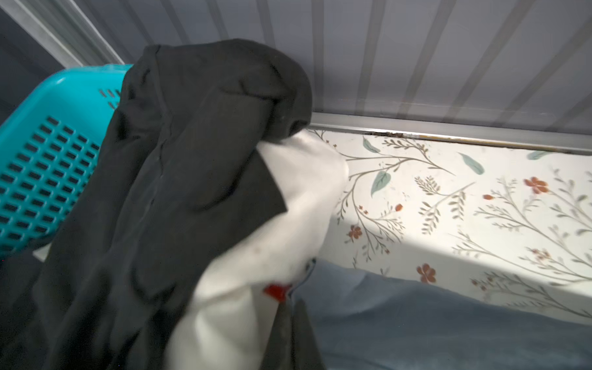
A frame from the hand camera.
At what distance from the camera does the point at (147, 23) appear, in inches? The camera is 10.7 in from the point at (147, 23).
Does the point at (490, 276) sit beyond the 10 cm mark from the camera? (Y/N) Y
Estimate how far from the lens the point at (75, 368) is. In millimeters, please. Roughly 69 mm.
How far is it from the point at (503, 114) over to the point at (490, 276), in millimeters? It's about 188 mm.
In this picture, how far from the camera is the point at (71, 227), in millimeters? Estimated at 131 mm.
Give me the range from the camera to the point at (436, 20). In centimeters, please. I'd estimate 20.6 cm.
